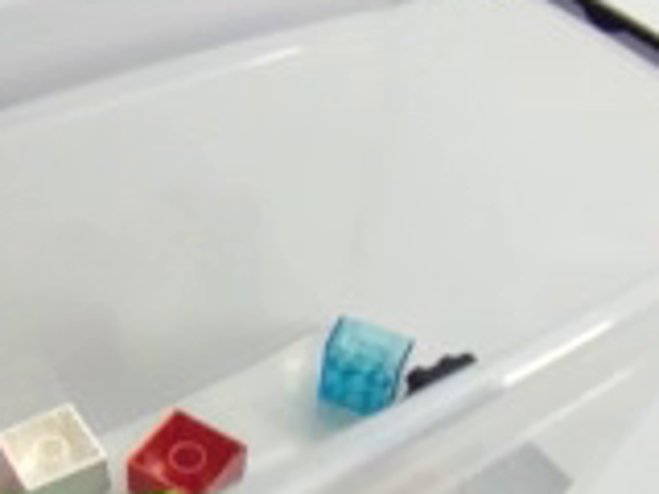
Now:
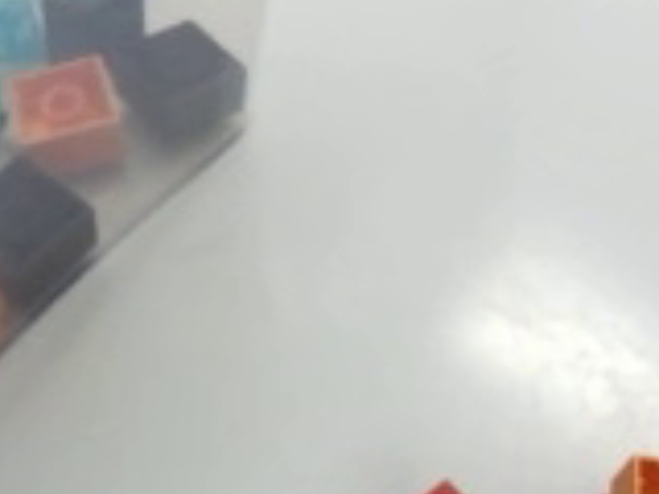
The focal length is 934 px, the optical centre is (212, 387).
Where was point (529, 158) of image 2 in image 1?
out of view
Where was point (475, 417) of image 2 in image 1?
out of view
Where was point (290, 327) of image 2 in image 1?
out of view
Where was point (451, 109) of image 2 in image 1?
out of view
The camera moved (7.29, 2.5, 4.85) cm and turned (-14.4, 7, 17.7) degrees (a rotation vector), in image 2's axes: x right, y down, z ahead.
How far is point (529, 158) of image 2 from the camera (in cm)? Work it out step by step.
Same point in image 1: out of view, so can't triangulate
Estimated depth ≈ 29.6 cm
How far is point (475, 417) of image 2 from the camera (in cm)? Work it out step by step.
Same point in image 1: out of view, so can't triangulate
Estimated depth ≈ 25.4 cm
